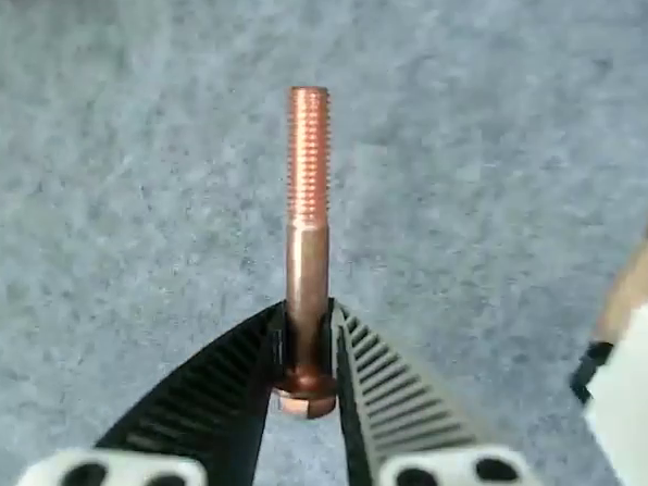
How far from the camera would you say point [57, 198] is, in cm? Roughly 16.1 cm from the viewpoint.
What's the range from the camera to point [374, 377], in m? Approximately 0.097 m.
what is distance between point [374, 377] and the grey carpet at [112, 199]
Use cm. My estimate is 10.9 cm.
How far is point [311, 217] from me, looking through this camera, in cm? Roughly 11.3 cm from the viewpoint.
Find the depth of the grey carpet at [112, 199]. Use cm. 16.0 cm.
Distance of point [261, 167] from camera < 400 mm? yep
